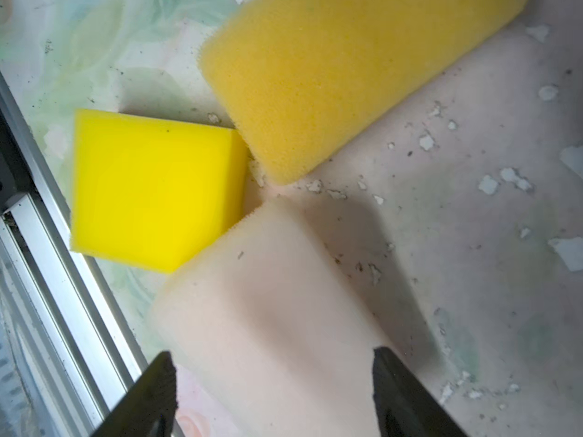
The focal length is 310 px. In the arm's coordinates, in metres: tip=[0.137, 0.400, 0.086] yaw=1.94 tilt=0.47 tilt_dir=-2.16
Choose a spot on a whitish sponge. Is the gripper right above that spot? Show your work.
Whitish sponge: pixel (275, 305)
Spot straight below the gripper: (291, 309)
Error right in the picture ~ -0.006 m
Error up in the picture ~ 0.000 m
Picture right, in the arm's axes = (cos(yaw), sin(yaw)) = (cos(1.94), sin(1.94)) = (-0.361, 0.933)
Picture up, in the arm's axes = (-sin(yaw), cos(yaw)) = (-0.933, -0.361)
Move = error right * picture right + error up * picture up = -0.006 * (-0.361, 0.933) + 0.000 * (-0.933, -0.361) = (0.002, -0.006) m
Goal = tip + move = (0.137, 0.400) + (0.002, -0.006) = (0.139, 0.394) m
Distance to move = sqrt(0.002**2 + (-0.006)**2) = 0.006 m
Lined up (within 0.02 m)? 0.006 < 0.02, so yes
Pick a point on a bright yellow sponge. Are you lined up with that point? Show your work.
Bright yellow sponge: pixel (154, 189)
Spot straight below the gripper: (291, 309)
Error right in the picture ~ -0.068 m
Error up in the picture ~ 0.044 m
Picture right, in the arm's axes = (cos(yaw), sin(yaw)) = (cos(1.94), sin(1.94)) = (-0.361, 0.933)
Picture up, in the arm's axes = (-sin(yaw), cos(yaw)) = (-0.933, -0.361)
Move = error right * picture right + error up * picture up = -0.068 * (-0.361, 0.933) + 0.044 * (-0.933, -0.361) = (-0.017, -0.079) m
Goal = tip + move = (0.137, 0.400) + (-0.017, -0.079) = (0.120, 0.321) m
Distance to move = sqrt((-0.017)**2 + (-0.079)**2) = 0.081 m
Lined up (within 0.02 m)? 0.081 >= 0.02, so no
